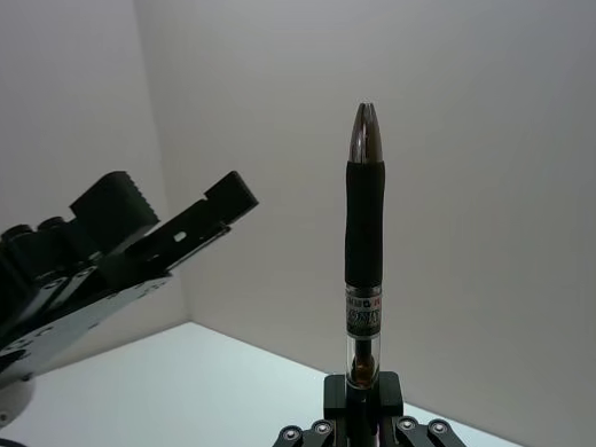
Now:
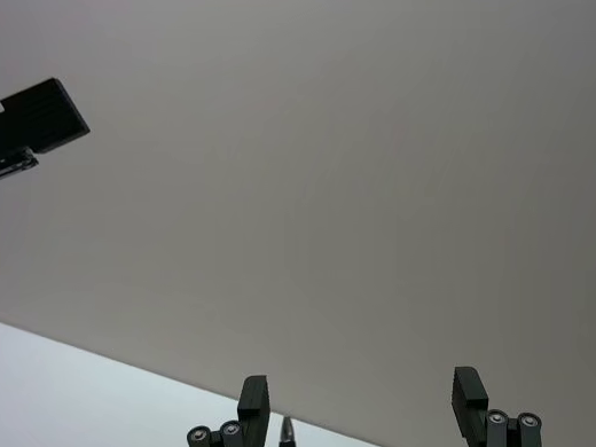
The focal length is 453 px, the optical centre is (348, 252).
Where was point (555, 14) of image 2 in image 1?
out of view
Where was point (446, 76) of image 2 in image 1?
[594, 65]
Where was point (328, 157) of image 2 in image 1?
[479, 171]
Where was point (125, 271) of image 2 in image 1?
[315, 293]
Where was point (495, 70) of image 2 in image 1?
out of view
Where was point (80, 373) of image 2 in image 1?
[288, 381]
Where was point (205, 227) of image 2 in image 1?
hidden
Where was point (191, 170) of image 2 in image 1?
hidden
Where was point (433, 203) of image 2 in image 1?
out of view
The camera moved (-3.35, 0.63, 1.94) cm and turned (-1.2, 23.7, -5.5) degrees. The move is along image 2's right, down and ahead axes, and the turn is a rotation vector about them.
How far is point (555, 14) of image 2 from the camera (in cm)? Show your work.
In image 1: out of view, so can't triangulate
Depth ≈ 34.3 cm
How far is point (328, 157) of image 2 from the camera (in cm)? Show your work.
In image 1: (479, 171)
Lens distortion: small
Corrected for the turn = (479, 171) rotated by (1.2, -23.7, 5.5) degrees = (296, 168)
Shift in x = 296 − 328 = -32 px
Pixels from centre = 296 − 348 = -52 px
Depth = (focal length × move right − pixels from centre × move ahead) ÷ shift = (453 × (-3.35) − (-52) × 1.94) ÷ (-32) = (-1517.55 − (-100.88)) ÷ (-32) = -1416.67 ÷ (-32) = 44.3 cm
